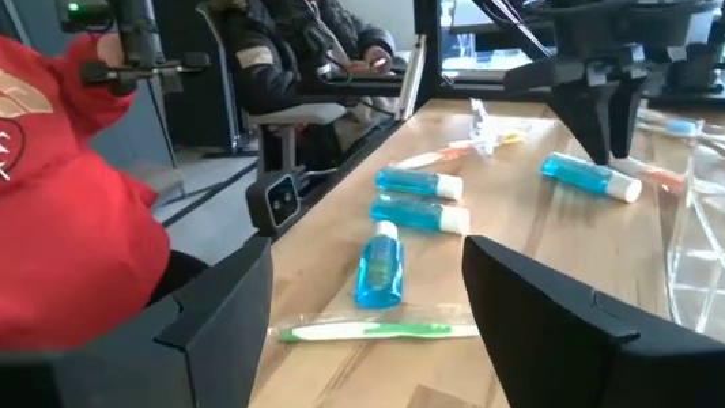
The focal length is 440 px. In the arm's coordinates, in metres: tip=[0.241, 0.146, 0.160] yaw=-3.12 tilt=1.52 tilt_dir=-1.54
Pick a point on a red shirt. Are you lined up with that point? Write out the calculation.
Red shirt: at (0, 204)
Where the gripper would land, going straight down: below the picture
Offset right in the picture ≈ -0.328 m
Offset up in the picture ≈ 0.261 m
Picture right, in the arm's axes = (cos(yaw), sin(yaw)) = (cos(-3.12), sin(-3.12)) = (-1.000, -0.022)
Picture up, in the arm's axes = (-sin(yaw), cos(yaw)) = (0.022, -1.000)
Move = offset right * picture right + offset up * picture up = -0.328 * (-1.000, -0.022) + 0.261 * (0.022, -1.000) = (0.334, -0.254) m
New position = tip + move = (0.241, 0.146) + (0.334, -0.254) = (0.575, -0.108) m
Length of the move = sqrt(0.334^2 + (-0.254)^2) = 0.420 m
Lined up (within 0.02 m)? 0.420 >= 0.02, so no
